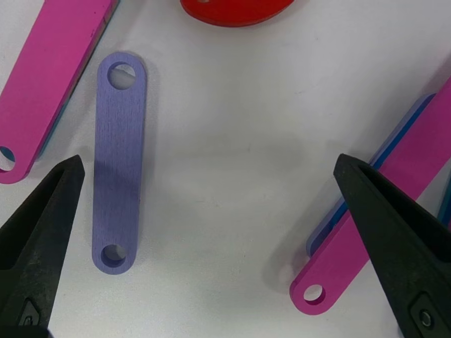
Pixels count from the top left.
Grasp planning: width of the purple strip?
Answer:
1.9 centimetres.
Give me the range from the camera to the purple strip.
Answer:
12.6 centimetres.
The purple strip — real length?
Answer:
8.8 centimetres.
